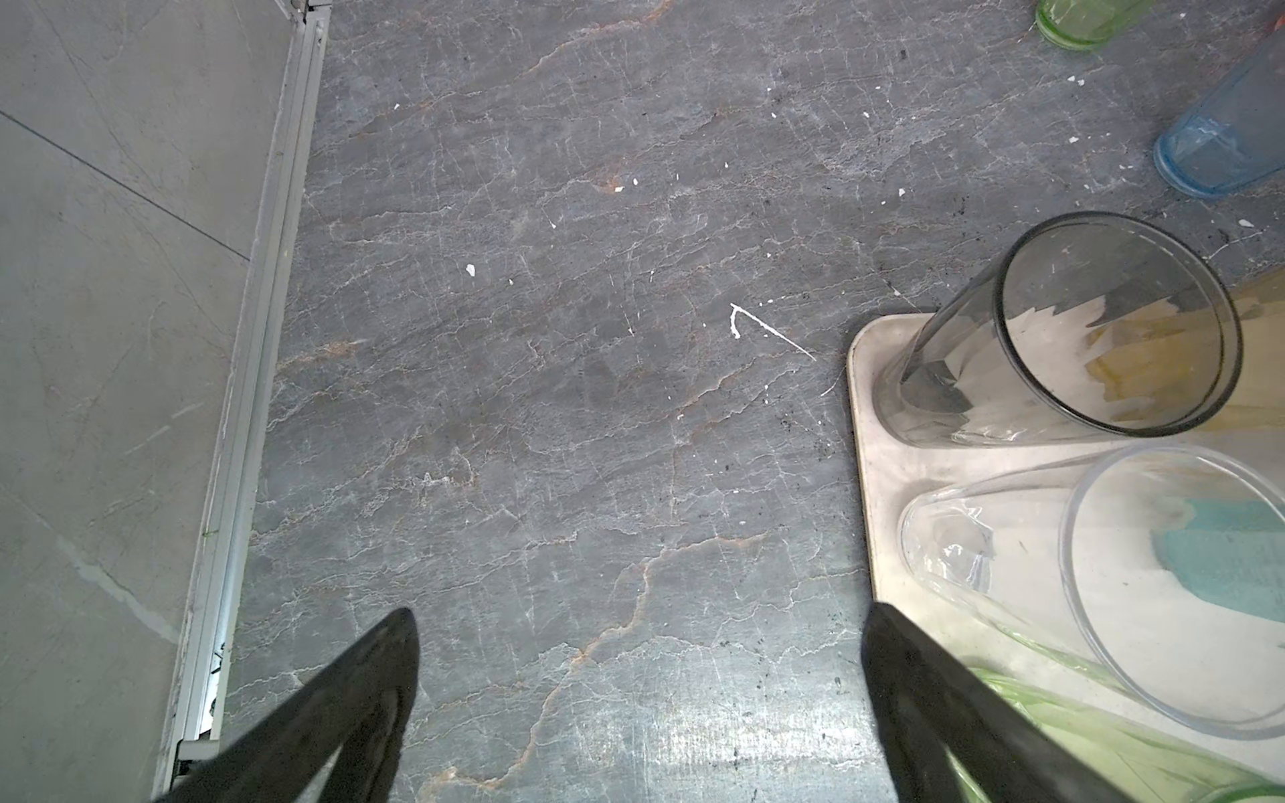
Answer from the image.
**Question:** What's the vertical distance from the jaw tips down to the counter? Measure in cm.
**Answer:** about 20.4 cm

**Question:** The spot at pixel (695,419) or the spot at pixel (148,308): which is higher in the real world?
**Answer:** the spot at pixel (148,308)

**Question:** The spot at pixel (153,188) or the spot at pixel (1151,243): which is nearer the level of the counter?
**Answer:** the spot at pixel (153,188)

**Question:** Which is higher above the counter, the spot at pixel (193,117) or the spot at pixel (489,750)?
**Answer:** the spot at pixel (193,117)

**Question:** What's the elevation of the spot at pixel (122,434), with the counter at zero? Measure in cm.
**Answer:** about 2.0 cm

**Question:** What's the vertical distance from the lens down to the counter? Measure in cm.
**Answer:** about 30.8 cm

